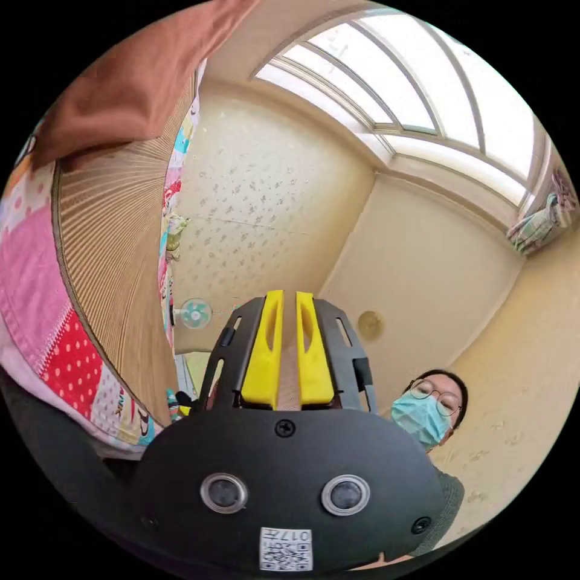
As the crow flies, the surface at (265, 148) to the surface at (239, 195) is 2.0 ft.
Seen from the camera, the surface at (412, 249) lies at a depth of 6.9 ft.
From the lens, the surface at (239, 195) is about 5.4 ft away.
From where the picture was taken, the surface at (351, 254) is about 9.6 ft away.
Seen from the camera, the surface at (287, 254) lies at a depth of 8.2 ft.
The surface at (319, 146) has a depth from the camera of 5.4 ft.
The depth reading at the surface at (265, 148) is 4.7 ft.
